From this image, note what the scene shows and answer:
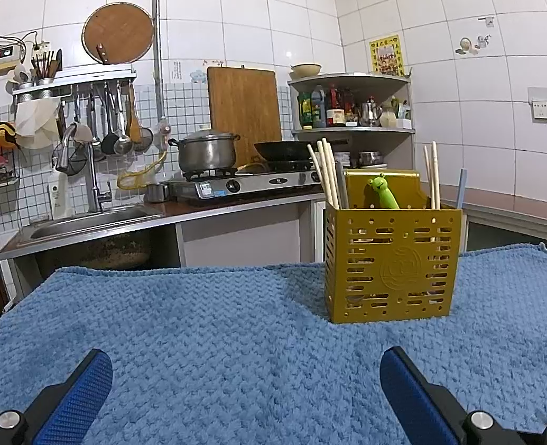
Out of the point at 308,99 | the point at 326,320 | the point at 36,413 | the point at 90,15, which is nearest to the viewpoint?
the point at 36,413

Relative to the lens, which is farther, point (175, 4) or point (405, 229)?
point (175, 4)

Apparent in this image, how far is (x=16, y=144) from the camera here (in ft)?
3.400

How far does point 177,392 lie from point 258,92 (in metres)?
1.783

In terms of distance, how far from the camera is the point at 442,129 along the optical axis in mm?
1661

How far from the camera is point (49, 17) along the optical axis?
1.086 metres

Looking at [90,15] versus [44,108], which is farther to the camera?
[90,15]

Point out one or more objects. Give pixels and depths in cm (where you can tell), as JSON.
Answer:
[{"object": "corner shelf", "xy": [355, 129], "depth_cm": 177.4}, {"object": "blue towel", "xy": [223, 346], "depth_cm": 30.9}, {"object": "pot", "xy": [207, 153], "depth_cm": 127.9}, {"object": "sink", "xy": [91, 224]}, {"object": "green frog-headed utensil", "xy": [385, 190], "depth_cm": 37.7}, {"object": "yellow slotted utensil holder", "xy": [391, 264], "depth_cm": 33.5}]

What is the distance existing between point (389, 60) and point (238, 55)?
0.963 meters

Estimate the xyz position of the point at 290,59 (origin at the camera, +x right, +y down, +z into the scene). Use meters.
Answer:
(0.126, -1.044, 1.906)

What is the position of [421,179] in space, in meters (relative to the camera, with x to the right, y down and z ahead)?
(0.905, -0.282, 1.847)

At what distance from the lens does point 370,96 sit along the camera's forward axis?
1895 mm

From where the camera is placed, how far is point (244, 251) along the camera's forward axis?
128.4cm

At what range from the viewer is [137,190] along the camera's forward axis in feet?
4.821

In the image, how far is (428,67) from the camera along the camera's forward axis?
1.630m

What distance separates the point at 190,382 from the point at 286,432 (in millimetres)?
101

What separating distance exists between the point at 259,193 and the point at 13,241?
3.196 ft

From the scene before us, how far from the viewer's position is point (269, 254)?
4.468 ft
